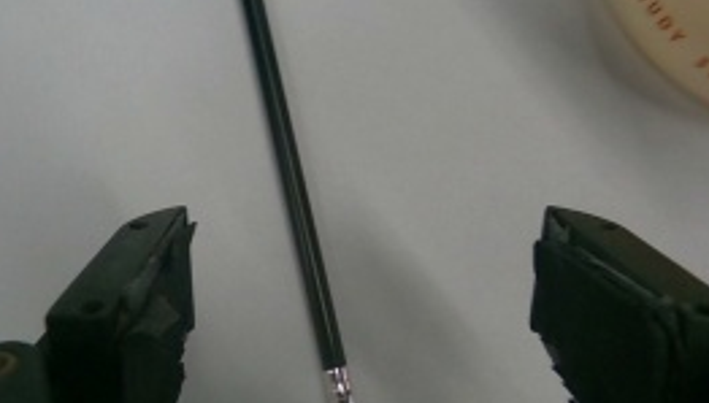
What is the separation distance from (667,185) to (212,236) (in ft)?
0.391

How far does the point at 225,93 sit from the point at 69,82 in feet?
0.133

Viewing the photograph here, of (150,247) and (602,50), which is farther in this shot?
(602,50)

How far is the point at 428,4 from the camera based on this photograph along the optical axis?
0.533ft

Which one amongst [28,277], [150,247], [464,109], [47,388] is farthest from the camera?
[464,109]

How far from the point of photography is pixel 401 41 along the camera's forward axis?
16.0 cm

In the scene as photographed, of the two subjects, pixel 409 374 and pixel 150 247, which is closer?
pixel 150 247

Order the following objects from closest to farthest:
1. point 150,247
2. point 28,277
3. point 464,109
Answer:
point 150,247
point 28,277
point 464,109

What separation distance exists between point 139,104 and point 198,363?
68 millimetres

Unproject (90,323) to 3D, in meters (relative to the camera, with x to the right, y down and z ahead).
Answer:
(-0.031, 0.014, 0.066)

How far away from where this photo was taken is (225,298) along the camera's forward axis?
0.143m

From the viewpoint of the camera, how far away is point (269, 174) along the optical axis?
14.9 centimetres

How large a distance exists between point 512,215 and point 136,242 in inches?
3.96

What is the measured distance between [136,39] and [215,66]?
0.022 metres

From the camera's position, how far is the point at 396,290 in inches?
5.83

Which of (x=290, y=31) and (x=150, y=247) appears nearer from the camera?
(x=150, y=247)

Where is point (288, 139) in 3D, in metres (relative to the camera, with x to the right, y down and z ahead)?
(-0.017, -0.016, 0.150)

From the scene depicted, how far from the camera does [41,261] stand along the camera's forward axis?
13.9cm

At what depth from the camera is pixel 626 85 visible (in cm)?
16.5

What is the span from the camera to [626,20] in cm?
15.5

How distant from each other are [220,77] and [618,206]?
10.9 cm

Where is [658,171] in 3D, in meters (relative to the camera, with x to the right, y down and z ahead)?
(0.080, -0.008, 0.161)

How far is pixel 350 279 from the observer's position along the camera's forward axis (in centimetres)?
14.7
